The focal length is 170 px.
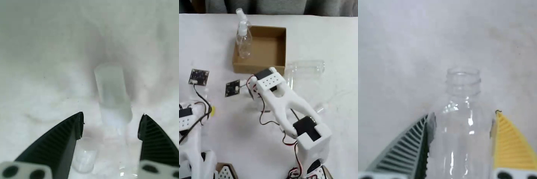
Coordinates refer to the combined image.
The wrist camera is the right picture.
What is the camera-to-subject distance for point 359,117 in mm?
178

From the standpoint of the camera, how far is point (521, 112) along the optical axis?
151mm

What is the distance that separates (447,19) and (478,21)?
1.13 inches

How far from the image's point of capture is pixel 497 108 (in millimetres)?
155

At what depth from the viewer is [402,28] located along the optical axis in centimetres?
17.4

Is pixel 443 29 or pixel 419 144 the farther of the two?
pixel 443 29

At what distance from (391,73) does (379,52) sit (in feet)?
0.081

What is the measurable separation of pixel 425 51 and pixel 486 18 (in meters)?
0.065

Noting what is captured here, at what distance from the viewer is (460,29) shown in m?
0.163

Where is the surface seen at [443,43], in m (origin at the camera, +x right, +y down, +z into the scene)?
(-0.004, -0.044, 0.166)

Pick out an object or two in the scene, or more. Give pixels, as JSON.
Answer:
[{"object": "clear bottle", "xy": [461, 144]}]

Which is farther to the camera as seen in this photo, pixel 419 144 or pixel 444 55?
pixel 444 55

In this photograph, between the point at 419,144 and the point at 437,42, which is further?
the point at 437,42

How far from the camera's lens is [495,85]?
0.156m

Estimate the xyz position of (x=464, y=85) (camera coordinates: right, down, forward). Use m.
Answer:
(0.014, -0.003, 0.148)

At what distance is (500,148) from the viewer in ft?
0.301

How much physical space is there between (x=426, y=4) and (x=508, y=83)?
108 mm

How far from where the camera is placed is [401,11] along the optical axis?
6.90 inches
